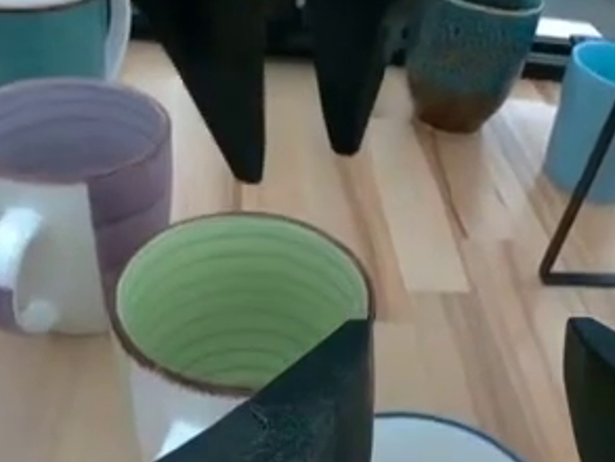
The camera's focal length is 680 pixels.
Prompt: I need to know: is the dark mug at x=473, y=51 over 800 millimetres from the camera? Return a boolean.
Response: False

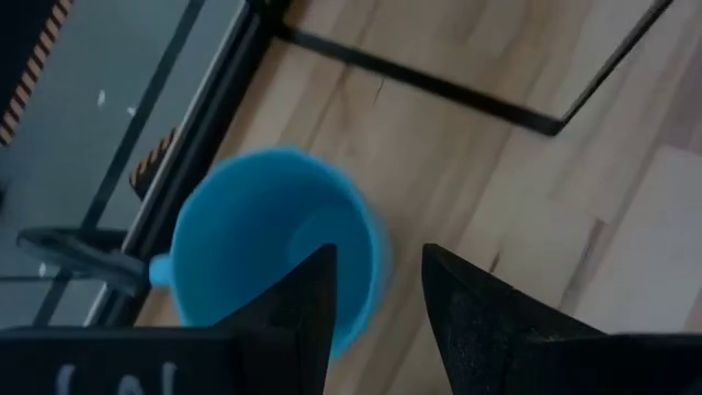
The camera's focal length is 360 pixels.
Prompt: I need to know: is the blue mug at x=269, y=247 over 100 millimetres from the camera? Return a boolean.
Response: True

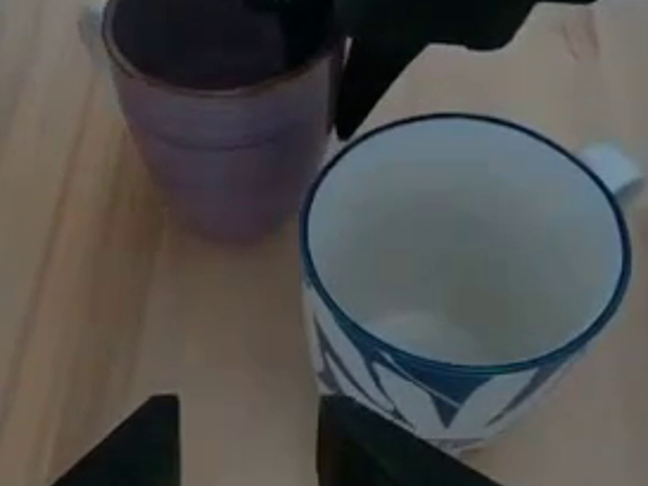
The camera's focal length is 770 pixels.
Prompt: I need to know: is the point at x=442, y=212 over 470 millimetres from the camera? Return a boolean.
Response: False

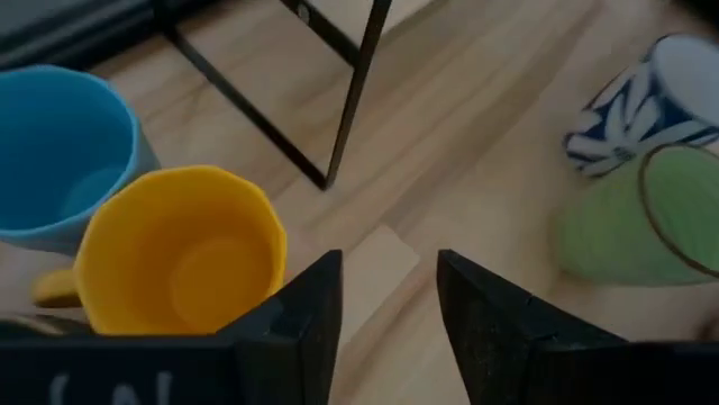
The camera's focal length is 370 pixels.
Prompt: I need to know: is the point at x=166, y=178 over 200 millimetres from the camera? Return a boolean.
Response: False

